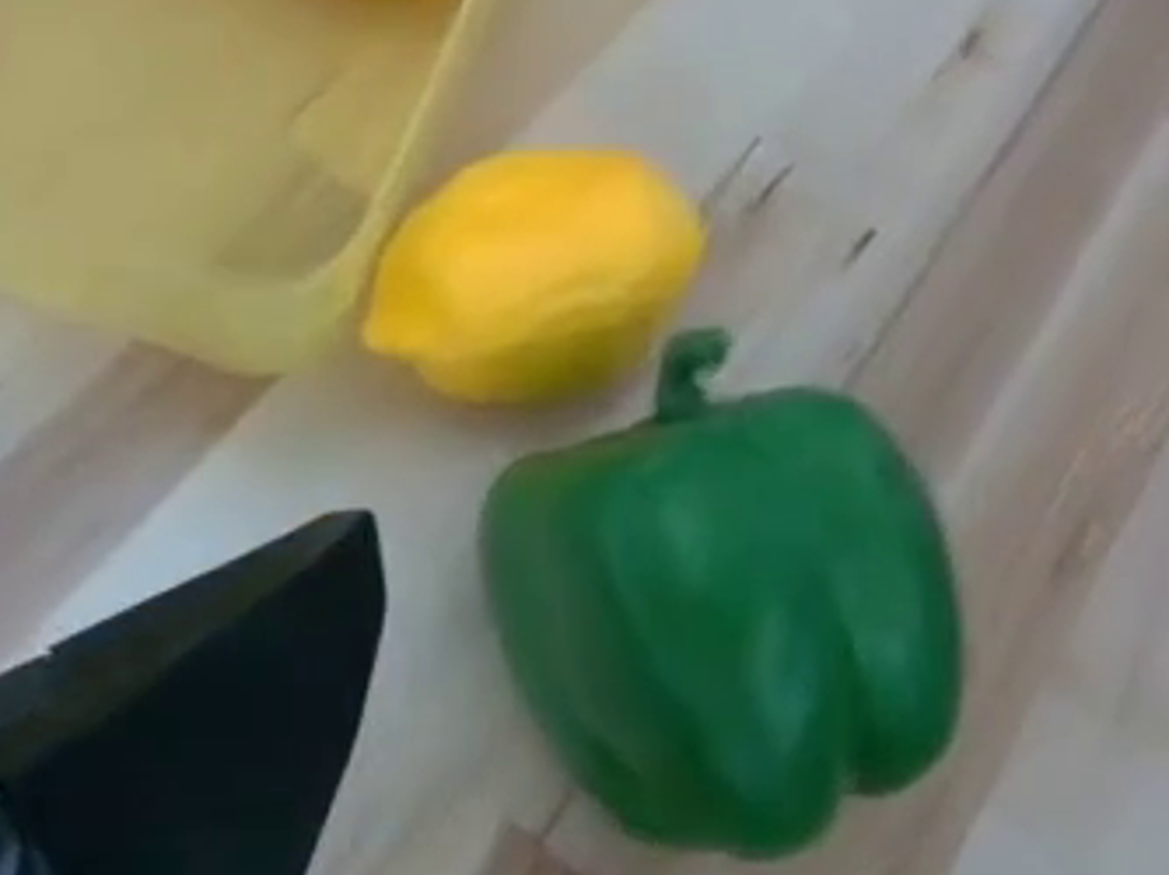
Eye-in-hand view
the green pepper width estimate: 8 cm.
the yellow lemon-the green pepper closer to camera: The green pepper.
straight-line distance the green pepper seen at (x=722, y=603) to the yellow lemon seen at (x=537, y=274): 7 cm.
